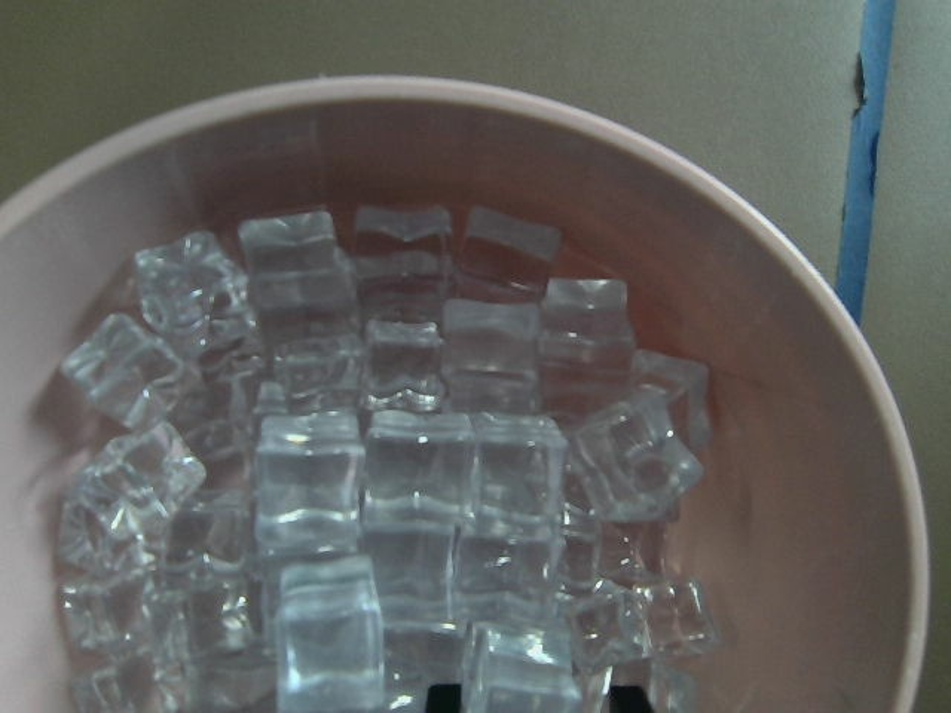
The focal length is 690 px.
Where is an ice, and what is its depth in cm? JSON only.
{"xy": [130, 375], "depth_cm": 15.3}
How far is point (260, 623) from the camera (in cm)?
16.5
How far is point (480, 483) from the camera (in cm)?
16.1
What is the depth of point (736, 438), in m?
0.172
